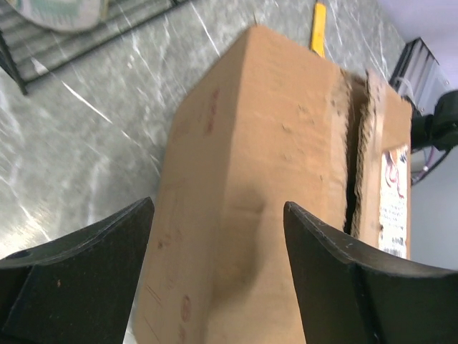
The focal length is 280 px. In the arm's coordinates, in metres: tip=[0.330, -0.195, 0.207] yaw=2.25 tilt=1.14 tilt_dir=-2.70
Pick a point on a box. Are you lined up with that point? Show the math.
Box: at (261, 132)
Going straight down, the gripper lands at: (178, 213)
Gap right in the image ≈ 0.031 m
Gap up in the image ≈ 0.048 m
Image right, in the arm's axes = (cos(yaw), sin(yaw)) = (cos(2.25), sin(2.25)) = (-0.628, 0.778)
Image up, in the arm's axes = (-sin(yaw), cos(yaw)) = (-0.778, -0.628)
Move = gap right · image right + gap up · image up = 0.031 · (-0.628, 0.778) + 0.048 · (-0.778, -0.628) = (-0.057, -0.006) m
Goal = tip + move = (0.330, -0.195) + (-0.057, -0.006) = (0.273, -0.201) m
Distance to move = √((-0.057)² + (-0.006)²) = 0.057 m
Lined up (within 0.02 m)? 0.057 ≥ 0.02, so no
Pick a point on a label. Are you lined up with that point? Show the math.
Label: at (395, 177)
Going straight down, the gripper lands at: (178, 213)
Gap right in the image ≈ 0.161 m
Gap up in the image ≈ 0.031 m
Image right, in the arm's axes = (cos(yaw), sin(yaw)) = (cos(2.25), sin(2.25)) = (-0.628, 0.778)
Image up, in the arm's axes = (-sin(yaw), cos(yaw)) = (-0.778, -0.628)
Move = gap right · image right + gap up · image up = 0.161 · (-0.628, 0.778) + 0.031 · (-0.778, -0.628) = (-0.125, 0.106) m
Goal = tip + move = (0.330, -0.195) + (-0.125, 0.106) = (0.205, -0.089) m
Distance to move = √((-0.125)² + 0.106²) = 0.164 m
Lined up (within 0.02 m)? 0.164 ≥ 0.02, so no
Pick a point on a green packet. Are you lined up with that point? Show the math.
Green packet: at (66, 16)
Going straight down, the gripper lands at: (178, 213)
Gap right in the image ≈ -0.098 m
Gap up in the image ≈ 0.186 m
Image right, in the arm's axes = (cos(yaw), sin(yaw)) = (cos(2.25), sin(2.25)) = (-0.628, 0.778)
Image up, in the arm's axes = (-sin(yaw), cos(yaw)) = (-0.778, -0.628)
Move = gap right · image right + gap up · image up = -0.098 · (-0.628, 0.778) + 0.186 · (-0.778, -0.628) = (-0.083, -0.193) m
Goal = tip + move = (0.330, -0.195) + (-0.083, -0.193) = (0.247, -0.388) m
Distance to move = √((-0.083)² + (-0.193)²) = 0.210 m
Lined up (within 0.02 m)? 0.210 ≥ 0.02, so no
